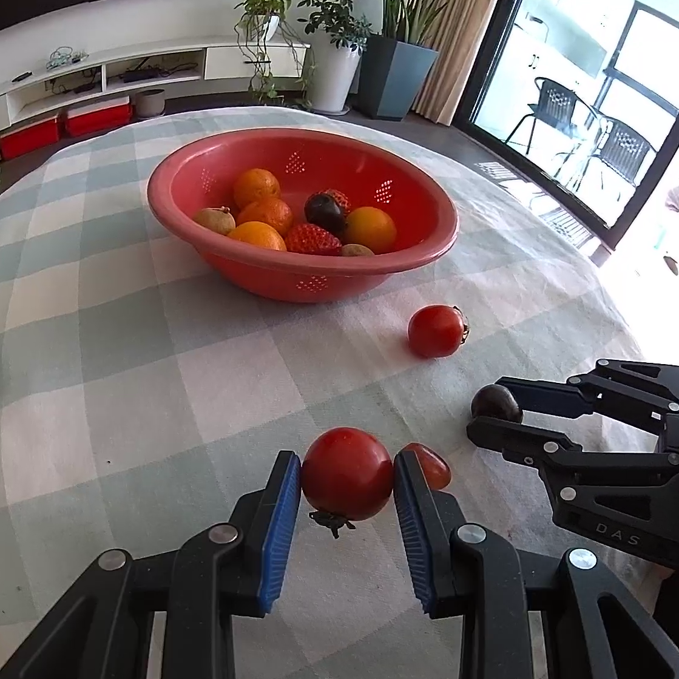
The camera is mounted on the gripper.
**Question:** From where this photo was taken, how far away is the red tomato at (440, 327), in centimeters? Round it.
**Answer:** Roughly 22 cm

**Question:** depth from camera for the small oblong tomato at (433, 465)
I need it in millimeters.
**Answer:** Roughly 168 mm

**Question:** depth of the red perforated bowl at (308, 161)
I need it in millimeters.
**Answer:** Roughly 294 mm

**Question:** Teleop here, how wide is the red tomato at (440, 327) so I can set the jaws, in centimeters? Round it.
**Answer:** Roughly 4 cm

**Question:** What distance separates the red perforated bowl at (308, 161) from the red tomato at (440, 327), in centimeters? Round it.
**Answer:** Roughly 20 cm

